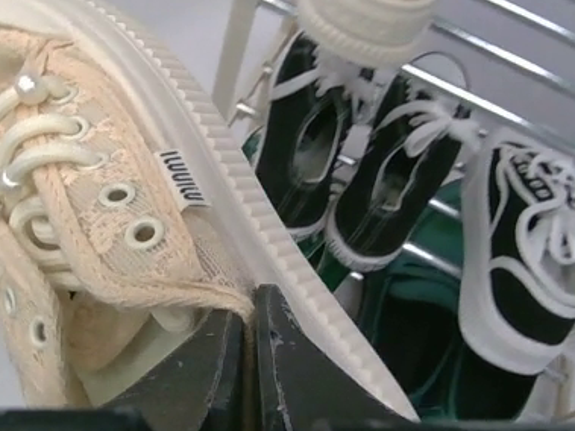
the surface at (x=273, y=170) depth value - 0.442 meters
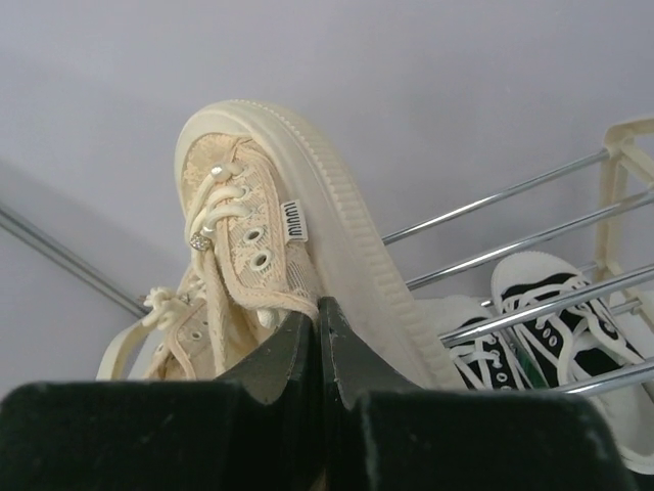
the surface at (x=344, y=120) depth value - 0.449 meters
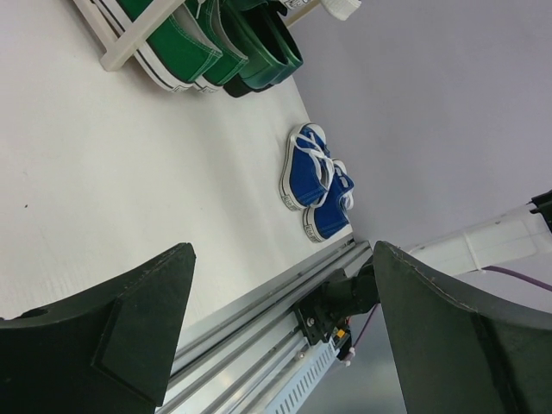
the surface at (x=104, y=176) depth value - 0.336 meters
